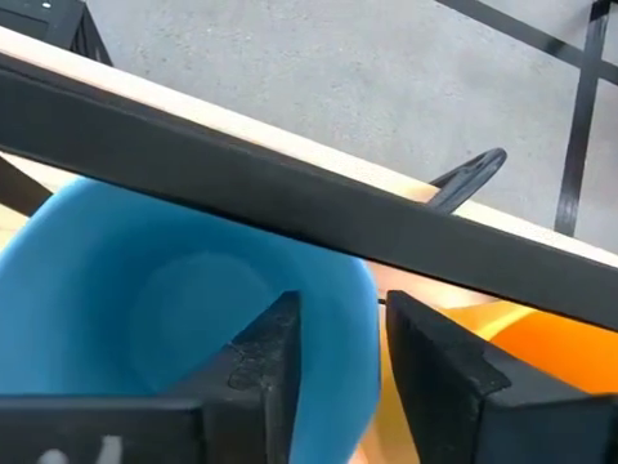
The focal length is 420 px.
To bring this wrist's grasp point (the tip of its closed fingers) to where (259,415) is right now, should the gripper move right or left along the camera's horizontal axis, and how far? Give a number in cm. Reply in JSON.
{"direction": "left", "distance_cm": 1.7}

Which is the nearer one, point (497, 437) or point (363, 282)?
point (497, 437)

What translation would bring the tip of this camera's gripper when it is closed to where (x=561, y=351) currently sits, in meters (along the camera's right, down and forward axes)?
(0.073, 0.020, 0.028)

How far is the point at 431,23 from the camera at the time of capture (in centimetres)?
132.6

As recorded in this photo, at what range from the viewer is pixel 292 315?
0.089m

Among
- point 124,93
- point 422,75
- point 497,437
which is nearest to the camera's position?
point 497,437

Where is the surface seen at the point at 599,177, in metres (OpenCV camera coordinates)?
(0.971, -0.183, 1.380)

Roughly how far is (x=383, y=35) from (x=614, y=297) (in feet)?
4.483

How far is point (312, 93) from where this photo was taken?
1.193m

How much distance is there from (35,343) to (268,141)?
170 millimetres

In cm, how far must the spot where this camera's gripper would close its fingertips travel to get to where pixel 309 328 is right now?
1.2

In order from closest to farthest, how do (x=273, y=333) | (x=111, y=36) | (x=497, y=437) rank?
(x=497, y=437)
(x=273, y=333)
(x=111, y=36)

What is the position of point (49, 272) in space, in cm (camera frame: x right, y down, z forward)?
(-6.1, 1.0, 9.8)

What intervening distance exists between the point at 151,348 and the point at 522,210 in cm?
136.0

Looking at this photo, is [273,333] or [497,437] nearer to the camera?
[497,437]

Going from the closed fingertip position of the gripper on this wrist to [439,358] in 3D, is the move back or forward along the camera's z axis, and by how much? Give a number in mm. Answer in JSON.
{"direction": "back", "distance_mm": 36}

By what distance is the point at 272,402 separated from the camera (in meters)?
0.064

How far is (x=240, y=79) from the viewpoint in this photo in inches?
45.46

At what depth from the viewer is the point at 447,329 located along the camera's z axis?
81 mm

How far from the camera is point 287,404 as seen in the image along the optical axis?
8.1cm

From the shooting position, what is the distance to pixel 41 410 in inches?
1.35

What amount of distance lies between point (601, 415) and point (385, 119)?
1.258m

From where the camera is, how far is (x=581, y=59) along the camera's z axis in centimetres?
144.7

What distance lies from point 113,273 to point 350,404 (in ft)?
0.245

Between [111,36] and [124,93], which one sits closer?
[124,93]

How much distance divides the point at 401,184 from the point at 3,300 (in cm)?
21.2

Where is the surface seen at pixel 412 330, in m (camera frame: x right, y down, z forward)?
(0.021, 0.020, 0.085)
